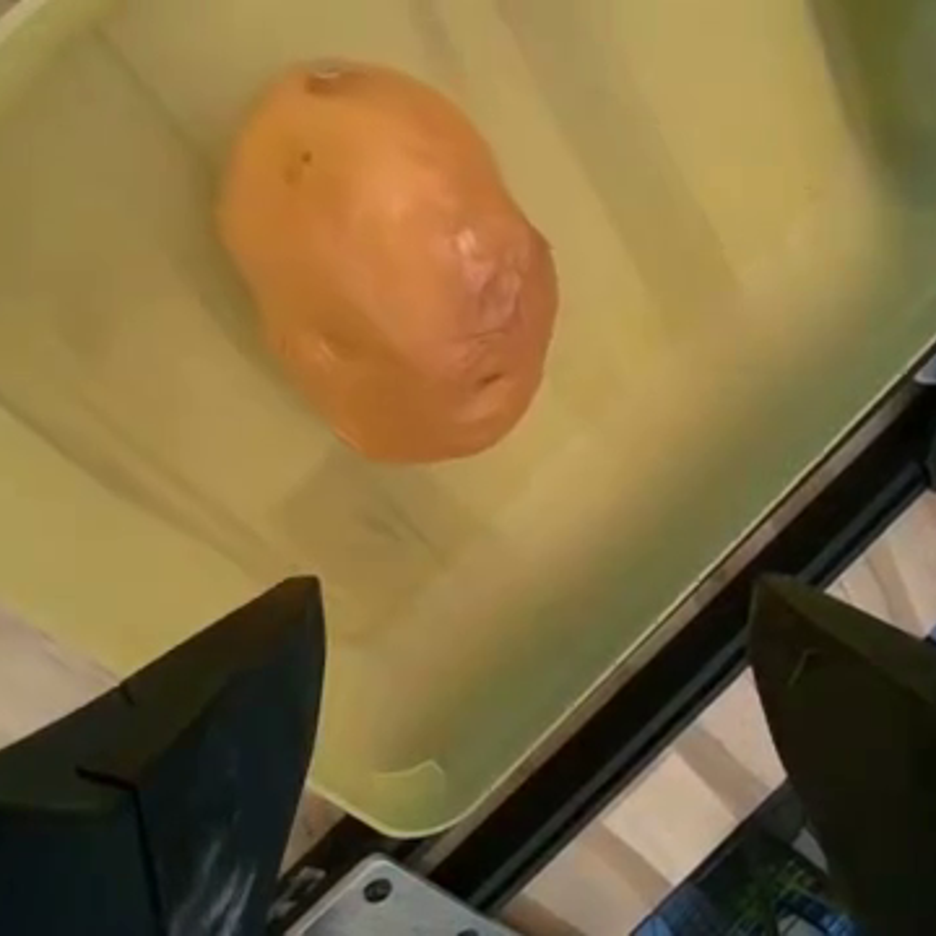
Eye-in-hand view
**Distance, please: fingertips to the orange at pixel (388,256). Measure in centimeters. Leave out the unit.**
8

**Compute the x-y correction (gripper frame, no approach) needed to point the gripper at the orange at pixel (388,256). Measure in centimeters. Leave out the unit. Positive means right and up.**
[-2, 4]

